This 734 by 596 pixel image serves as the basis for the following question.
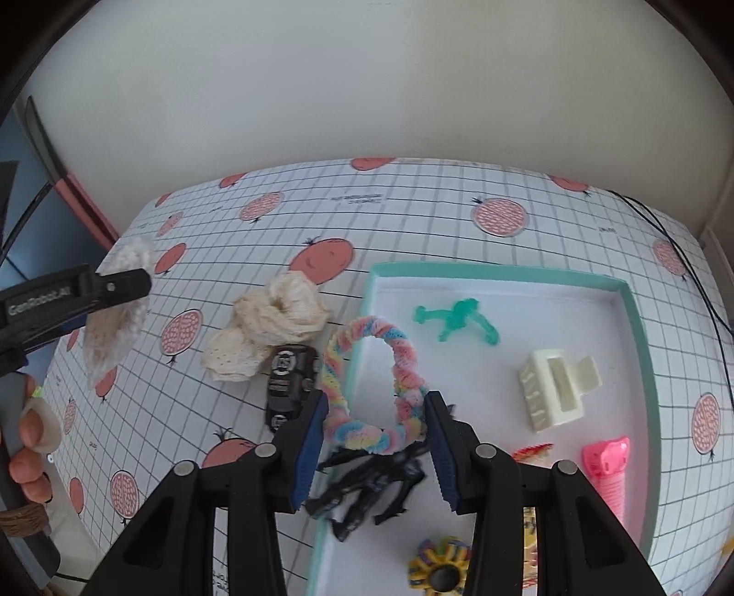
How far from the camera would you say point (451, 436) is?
8.4cm

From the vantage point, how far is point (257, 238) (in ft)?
1.063

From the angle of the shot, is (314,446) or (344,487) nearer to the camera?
(314,446)

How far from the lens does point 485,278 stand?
0.211 m

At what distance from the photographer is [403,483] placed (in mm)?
146

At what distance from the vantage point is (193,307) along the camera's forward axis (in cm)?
28.6

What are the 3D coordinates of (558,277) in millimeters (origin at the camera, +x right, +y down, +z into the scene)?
(152, -38, 192)

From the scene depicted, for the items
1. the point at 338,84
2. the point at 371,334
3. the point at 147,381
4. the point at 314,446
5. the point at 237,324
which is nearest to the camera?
the point at 314,446

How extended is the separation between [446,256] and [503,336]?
95 millimetres

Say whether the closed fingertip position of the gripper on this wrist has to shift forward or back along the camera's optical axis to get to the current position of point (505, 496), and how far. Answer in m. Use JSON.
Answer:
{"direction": "back", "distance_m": 0.073}

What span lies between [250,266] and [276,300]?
10.5 cm

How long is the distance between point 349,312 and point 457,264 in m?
0.097

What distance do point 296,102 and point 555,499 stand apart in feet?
1.825

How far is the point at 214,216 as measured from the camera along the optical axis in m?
0.390

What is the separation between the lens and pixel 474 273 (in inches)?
8.27

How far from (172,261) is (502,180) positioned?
1.612ft

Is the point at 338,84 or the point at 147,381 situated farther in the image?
the point at 338,84

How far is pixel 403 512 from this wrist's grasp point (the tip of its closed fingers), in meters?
0.082

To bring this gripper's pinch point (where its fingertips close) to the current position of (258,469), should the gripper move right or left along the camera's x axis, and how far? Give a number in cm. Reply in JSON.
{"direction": "left", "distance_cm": 3.3}

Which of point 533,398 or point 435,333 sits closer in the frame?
point 533,398

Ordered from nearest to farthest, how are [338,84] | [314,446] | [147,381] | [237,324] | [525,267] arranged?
1. [314,446]
2. [525,267]
3. [237,324]
4. [147,381]
5. [338,84]

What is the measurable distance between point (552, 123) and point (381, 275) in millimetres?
361

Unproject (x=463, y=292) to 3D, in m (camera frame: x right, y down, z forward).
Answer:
(0.075, -0.025, 0.222)

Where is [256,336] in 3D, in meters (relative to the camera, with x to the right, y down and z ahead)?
(-0.084, 0.010, 0.195)

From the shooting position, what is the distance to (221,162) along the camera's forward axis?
0.505 meters

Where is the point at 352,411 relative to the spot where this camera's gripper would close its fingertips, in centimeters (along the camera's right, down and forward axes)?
(-1.5, 2.5, 6.2)

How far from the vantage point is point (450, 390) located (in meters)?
0.185
